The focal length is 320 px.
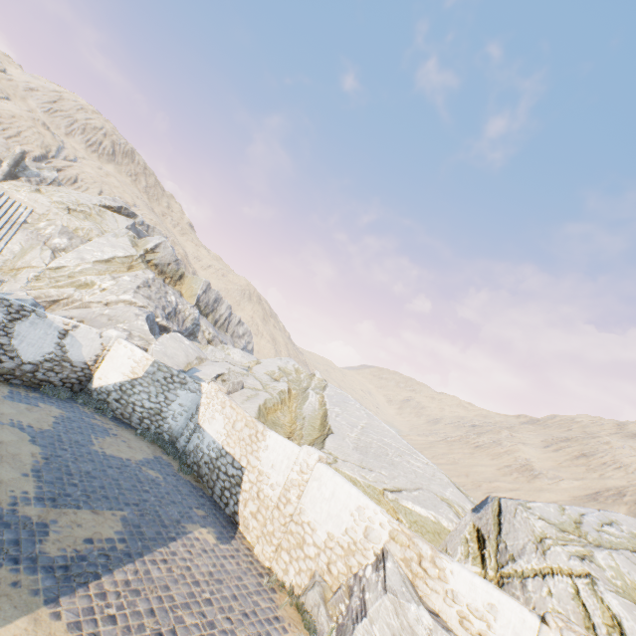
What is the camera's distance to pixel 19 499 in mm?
6927

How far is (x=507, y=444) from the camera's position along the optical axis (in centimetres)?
7029

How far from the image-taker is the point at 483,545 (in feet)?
27.0

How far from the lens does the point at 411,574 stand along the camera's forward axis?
6.91 m

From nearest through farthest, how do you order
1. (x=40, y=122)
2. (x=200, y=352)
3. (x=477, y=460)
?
(x=200, y=352)
(x=477, y=460)
(x=40, y=122)

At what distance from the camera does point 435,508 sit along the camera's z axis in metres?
10.4

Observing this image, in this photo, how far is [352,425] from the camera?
15745 mm

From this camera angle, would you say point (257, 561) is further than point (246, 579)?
Yes

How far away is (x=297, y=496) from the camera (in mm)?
9272

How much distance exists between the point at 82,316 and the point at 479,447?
76.4 m

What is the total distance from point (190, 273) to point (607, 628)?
260 feet

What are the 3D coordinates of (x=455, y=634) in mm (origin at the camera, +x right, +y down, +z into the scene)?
(2610, 6025, 6044)

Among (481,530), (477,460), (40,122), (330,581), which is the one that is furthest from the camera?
(40,122)

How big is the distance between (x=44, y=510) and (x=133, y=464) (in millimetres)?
3999

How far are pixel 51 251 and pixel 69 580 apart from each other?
3409cm

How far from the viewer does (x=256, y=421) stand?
11.9 m

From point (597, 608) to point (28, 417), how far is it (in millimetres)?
15630

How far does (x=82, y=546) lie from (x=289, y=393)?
45.6 feet

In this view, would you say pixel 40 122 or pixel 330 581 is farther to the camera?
pixel 40 122

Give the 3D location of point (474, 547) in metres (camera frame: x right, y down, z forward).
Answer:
(4.05, 5.97, 8.24)

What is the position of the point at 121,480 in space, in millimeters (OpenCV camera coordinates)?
(-5881, 4886, 9563)

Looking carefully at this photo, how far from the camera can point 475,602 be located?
6110 mm

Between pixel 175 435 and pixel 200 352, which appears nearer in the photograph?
pixel 175 435
